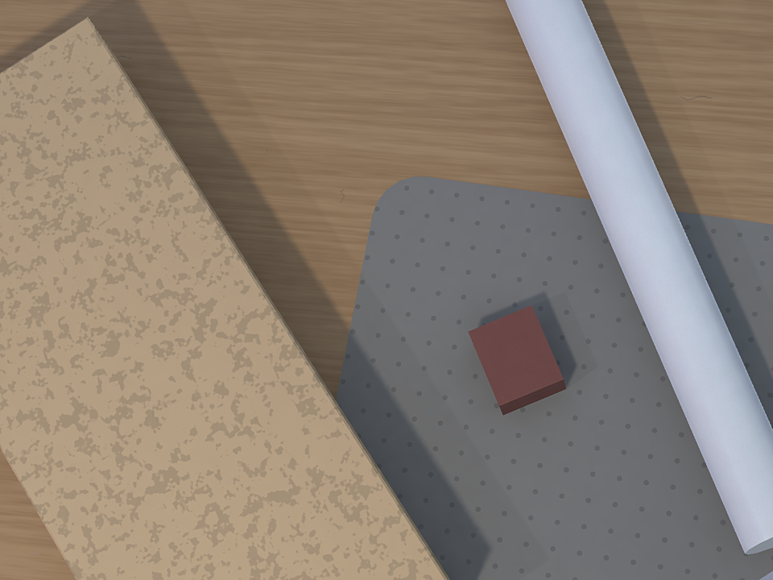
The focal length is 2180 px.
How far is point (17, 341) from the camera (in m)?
0.74
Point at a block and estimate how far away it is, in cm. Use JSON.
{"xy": [517, 360], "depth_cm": 74.6}
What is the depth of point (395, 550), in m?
0.71
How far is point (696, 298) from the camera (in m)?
0.73
